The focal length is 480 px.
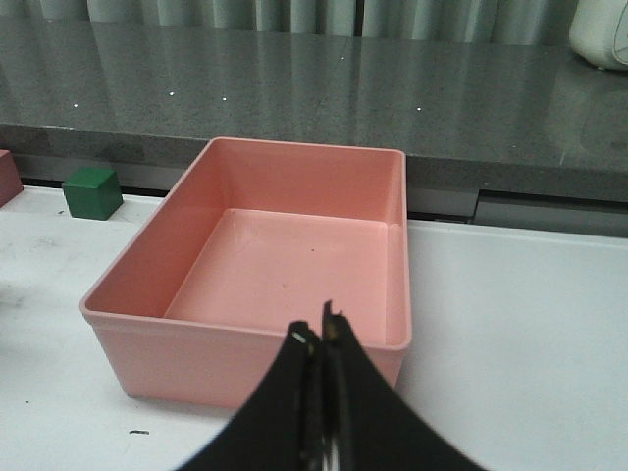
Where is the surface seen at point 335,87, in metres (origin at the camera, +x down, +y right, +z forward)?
(-0.227, 0.040, 0.806)

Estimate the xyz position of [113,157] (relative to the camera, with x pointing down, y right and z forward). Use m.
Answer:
(-0.089, -0.265, 0.651)

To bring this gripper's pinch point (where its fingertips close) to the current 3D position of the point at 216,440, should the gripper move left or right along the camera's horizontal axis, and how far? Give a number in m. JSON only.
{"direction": "left", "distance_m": 0.016}

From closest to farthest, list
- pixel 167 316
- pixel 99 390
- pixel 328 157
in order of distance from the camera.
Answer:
pixel 99 390, pixel 167 316, pixel 328 157

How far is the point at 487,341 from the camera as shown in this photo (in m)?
0.462

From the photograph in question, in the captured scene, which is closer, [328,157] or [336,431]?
[336,431]

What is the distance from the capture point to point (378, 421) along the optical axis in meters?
0.073

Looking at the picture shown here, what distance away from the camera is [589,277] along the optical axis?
54.5 centimetres

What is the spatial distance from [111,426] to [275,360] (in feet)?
1.159

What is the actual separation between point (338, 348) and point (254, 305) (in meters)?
0.404

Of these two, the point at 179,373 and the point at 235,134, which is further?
the point at 235,134

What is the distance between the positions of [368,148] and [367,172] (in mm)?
29

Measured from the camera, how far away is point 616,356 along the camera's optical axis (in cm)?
44.9

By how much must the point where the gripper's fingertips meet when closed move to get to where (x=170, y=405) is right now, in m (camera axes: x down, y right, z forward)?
(0.117, -0.119, 0.283)

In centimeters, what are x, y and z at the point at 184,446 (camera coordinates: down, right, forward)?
(16.9, -9.6, 36.9)

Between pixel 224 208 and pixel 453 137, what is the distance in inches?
12.44

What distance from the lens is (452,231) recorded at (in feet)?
2.020

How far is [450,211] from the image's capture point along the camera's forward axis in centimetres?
63.6

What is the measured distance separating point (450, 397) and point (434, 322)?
3.43 inches

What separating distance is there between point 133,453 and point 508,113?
25.49 inches

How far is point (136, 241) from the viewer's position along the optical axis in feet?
1.381

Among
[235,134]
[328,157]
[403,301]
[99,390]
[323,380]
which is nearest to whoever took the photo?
[323,380]

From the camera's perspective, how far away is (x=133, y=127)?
64.6 centimetres

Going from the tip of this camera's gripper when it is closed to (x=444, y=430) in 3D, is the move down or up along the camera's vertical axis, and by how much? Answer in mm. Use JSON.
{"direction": "down", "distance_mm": 131}

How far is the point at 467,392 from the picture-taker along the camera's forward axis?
1.361 feet

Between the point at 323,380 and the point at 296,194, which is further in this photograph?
the point at 296,194

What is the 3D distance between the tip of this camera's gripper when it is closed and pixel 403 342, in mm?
222
